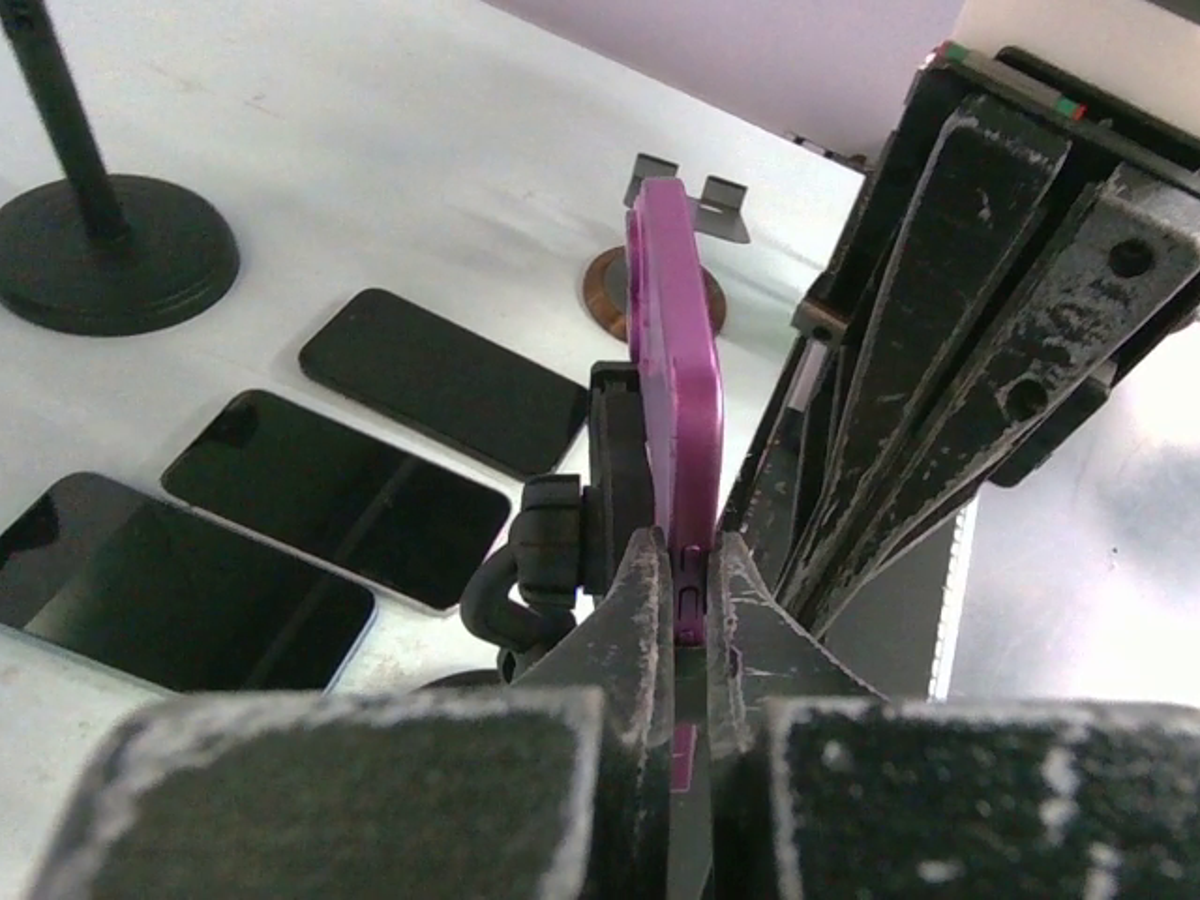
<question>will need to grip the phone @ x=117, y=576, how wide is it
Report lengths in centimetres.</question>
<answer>6.9 cm</answer>
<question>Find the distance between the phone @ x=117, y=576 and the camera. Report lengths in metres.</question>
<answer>0.329 m</answer>
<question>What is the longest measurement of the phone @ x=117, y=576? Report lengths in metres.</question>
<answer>0.148 m</answer>
